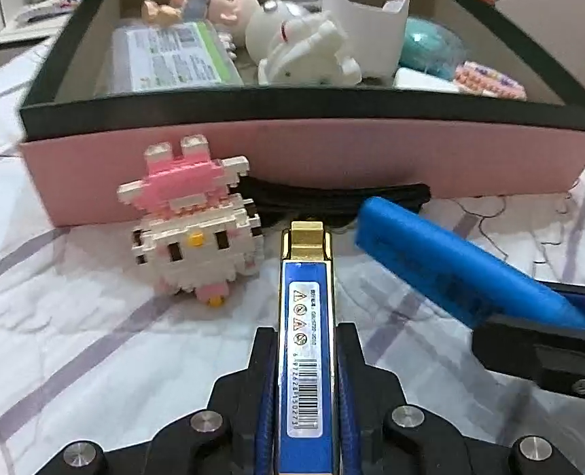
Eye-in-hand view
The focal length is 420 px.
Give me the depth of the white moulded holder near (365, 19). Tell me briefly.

Estimated at 211 mm.

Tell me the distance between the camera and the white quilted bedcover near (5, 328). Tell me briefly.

Around 125 mm.

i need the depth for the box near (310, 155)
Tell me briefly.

Maybe 156 mm.

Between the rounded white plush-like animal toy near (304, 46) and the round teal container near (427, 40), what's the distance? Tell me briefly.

Around 108 mm, point to point.

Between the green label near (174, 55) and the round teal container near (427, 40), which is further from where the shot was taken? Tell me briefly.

I'd go with the round teal container.

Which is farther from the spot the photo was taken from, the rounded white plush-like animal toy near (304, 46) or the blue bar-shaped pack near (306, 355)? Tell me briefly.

It's the rounded white plush-like animal toy.

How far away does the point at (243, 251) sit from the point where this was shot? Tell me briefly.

Its depth is about 138 mm.

